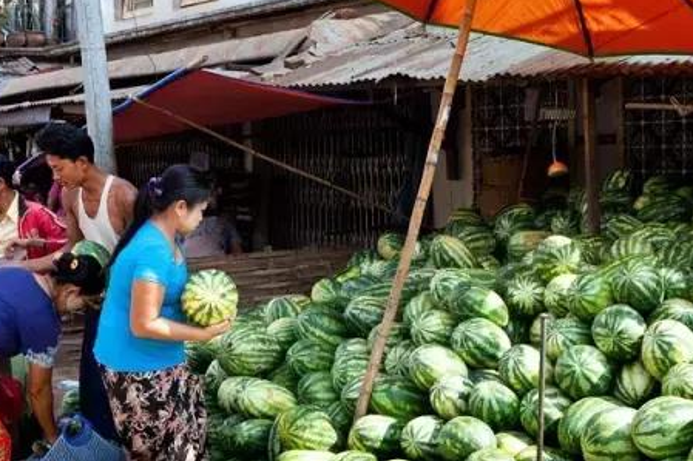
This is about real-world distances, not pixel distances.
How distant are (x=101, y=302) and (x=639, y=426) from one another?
2620 millimetres

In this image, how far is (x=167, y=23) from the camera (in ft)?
44.7

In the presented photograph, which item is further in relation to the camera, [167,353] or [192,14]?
[192,14]

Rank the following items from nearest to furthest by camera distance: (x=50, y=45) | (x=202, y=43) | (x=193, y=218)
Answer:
(x=193, y=218) → (x=202, y=43) → (x=50, y=45)

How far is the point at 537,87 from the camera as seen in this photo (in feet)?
26.7

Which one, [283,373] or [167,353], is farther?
[283,373]

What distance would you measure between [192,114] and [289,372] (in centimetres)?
307

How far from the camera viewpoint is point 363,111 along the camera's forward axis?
32.4 feet

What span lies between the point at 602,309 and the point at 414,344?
3.27 feet

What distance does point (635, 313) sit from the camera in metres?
4.88

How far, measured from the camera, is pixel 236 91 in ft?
23.9

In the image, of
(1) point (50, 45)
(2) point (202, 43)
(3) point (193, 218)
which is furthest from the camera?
(1) point (50, 45)

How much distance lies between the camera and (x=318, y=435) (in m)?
5.12

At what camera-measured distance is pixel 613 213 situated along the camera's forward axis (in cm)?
665

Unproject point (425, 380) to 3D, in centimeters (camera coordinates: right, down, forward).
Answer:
(37, 71, 508)

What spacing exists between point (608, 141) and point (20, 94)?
7.77 meters

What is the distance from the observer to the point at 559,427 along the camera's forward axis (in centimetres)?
451

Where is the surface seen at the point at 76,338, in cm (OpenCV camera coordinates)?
(-199, 80, 801)

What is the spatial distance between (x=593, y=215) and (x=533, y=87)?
190cm

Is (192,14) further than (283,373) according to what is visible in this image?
Yes

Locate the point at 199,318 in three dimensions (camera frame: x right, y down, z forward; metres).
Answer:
(-0.63, 0.38, 4.64)

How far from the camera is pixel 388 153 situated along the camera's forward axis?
9850mm

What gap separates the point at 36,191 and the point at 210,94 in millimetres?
3273
